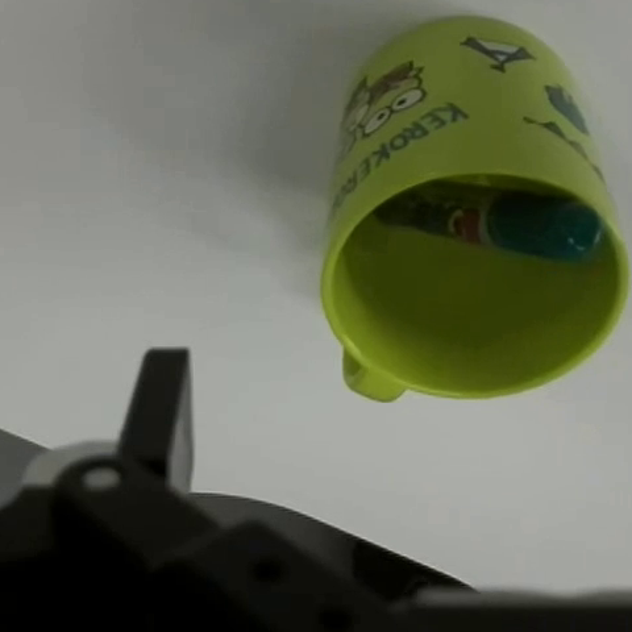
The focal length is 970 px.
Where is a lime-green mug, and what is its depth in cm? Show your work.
Pixel: (465, 320)
Edge pixels: (409, 31), (504, 393)
Span in the image = sqrt((504 - 409)^2 + (393 - 31)^2) = 374 px
Physical span: about 12.0 cm
Distance from the camera = focal length * physical span / span in the image = 970 * 12.0 / 374 = 31.1 cm
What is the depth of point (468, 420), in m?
0.439
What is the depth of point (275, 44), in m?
0.331
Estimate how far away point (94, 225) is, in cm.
39.0
